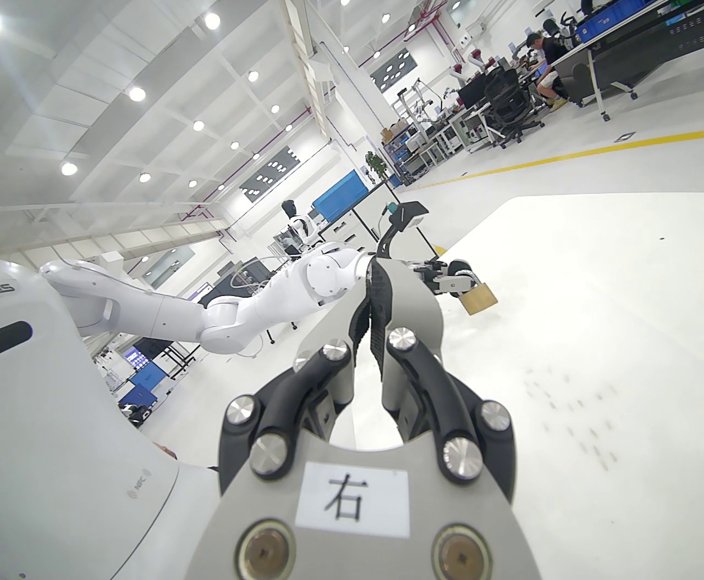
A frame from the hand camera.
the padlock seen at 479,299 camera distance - 379 mm
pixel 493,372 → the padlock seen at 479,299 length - 98 mm
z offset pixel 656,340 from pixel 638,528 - 83 mm
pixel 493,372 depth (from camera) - 337 mm
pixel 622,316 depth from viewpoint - 278 mm
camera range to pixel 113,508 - 255 mm
